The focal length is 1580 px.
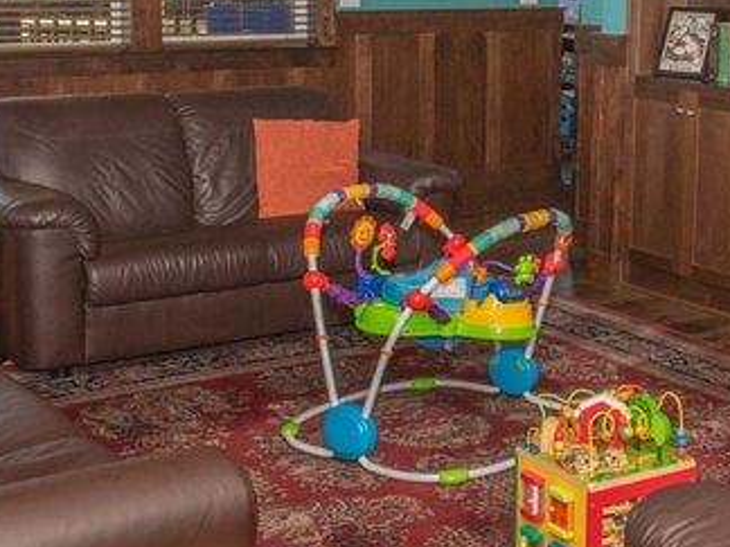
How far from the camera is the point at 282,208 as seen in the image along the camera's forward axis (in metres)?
6.11

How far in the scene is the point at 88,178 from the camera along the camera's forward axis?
5.91 metres

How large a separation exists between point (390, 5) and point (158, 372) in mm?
3319

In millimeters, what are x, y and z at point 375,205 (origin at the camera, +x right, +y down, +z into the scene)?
(41, -257, 6018)

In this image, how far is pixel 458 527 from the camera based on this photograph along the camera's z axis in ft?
13.4

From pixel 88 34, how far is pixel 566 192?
112 inches

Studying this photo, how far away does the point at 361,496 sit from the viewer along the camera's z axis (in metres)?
4.32

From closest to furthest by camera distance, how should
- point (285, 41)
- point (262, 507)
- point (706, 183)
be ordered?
point (262, 507)
point (706, 183)
point (285, 41)

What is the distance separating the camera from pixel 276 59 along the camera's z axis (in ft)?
25.8

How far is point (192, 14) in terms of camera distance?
7.70m

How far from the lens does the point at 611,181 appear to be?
679 cm

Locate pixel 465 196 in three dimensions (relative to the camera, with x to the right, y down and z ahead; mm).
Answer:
(533, -406, 8367)

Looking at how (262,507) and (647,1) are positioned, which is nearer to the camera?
(262,507)

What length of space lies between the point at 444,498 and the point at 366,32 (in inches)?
166

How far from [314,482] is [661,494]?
1.97 meters

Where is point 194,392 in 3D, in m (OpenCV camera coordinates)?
(-0.55, 0.39, 5.29)

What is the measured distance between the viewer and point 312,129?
6184 mm

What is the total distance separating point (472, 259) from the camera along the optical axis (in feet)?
14.9

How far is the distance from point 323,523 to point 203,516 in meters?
1.54

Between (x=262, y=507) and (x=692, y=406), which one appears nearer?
(x=262, y=507)

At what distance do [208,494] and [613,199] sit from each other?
4405mm

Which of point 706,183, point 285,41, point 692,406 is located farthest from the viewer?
point 285,41

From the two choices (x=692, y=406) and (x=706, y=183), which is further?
(x=706, y=183)
